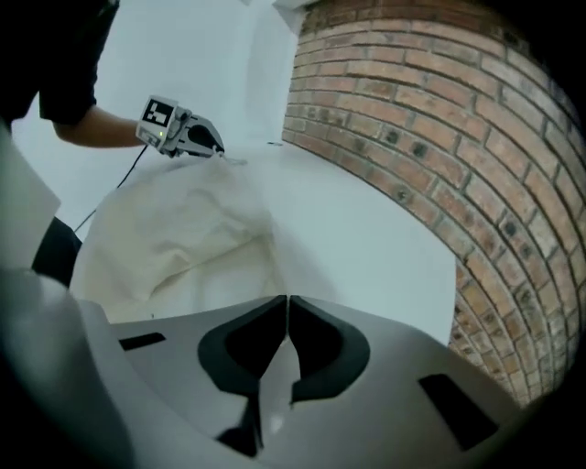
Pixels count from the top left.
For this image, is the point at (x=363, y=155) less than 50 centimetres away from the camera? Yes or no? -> Yes
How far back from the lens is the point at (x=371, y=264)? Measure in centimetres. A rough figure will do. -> 17 centimetres
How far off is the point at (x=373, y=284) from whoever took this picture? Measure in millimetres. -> 144 millimetres
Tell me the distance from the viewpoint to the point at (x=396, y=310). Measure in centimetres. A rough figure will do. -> 12 centimetres
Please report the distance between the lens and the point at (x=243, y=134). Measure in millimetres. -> 539 millimetres
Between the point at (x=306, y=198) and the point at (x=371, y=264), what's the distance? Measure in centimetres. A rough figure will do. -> 16 centimetres
